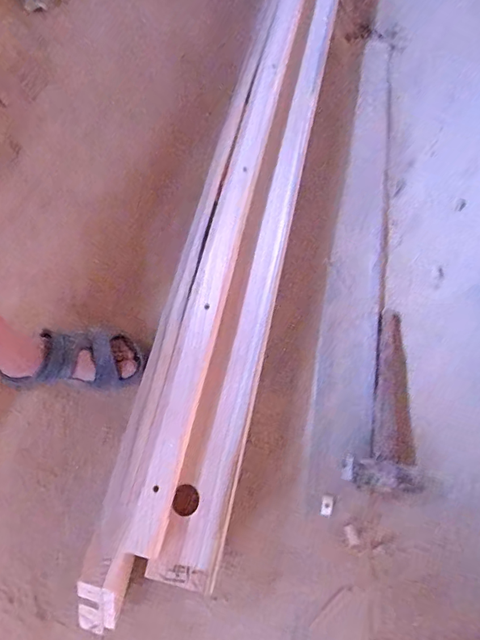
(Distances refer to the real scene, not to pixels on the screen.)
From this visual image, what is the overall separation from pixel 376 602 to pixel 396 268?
0.612 metres

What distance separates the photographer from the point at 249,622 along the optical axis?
2.047ft

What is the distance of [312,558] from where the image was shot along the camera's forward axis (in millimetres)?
666

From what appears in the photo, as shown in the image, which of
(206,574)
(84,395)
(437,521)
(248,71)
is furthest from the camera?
(248,71)

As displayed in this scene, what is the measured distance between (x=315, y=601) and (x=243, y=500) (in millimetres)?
176

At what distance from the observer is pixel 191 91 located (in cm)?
112.7

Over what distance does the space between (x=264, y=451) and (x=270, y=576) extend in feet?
0.607

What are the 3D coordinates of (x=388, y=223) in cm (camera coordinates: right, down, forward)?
(33.7, -21.9, 97.7)

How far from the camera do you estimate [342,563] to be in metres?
0.656

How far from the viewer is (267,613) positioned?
2.066 ft

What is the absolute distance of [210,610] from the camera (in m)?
0.631

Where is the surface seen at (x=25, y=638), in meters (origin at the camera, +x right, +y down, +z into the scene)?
(-0.312, 0.464, 0.628)

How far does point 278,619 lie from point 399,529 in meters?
0.230

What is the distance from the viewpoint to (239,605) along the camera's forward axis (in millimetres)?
636

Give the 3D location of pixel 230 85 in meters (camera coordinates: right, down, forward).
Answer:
(-0.023, -0.567, 1.043)

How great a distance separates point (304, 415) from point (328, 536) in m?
0.197

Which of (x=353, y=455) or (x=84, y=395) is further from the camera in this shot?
(x=84, y=395)

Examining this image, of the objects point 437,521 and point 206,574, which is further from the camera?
point 437,521

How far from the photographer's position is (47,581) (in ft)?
2.143

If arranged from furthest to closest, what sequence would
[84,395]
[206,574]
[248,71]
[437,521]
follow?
[248,71] → [84,395] → [437,521] → [206,574]

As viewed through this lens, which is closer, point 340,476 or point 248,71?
point 340,476

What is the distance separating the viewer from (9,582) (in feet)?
2.165

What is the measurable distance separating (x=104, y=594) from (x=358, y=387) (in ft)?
1.699
